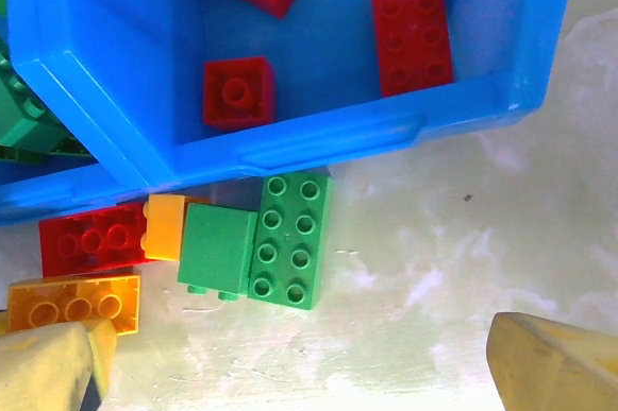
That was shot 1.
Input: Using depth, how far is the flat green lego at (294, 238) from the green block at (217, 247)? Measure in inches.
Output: 1.4 inches
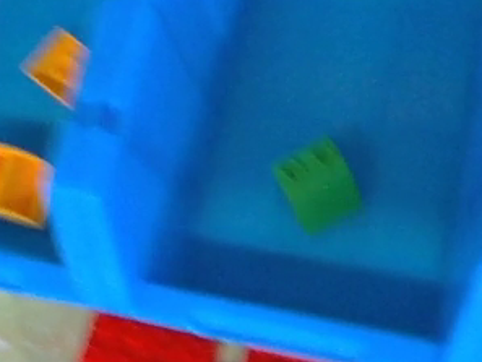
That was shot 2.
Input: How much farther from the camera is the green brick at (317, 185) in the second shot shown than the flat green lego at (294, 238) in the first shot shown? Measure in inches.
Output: 4.0 inches
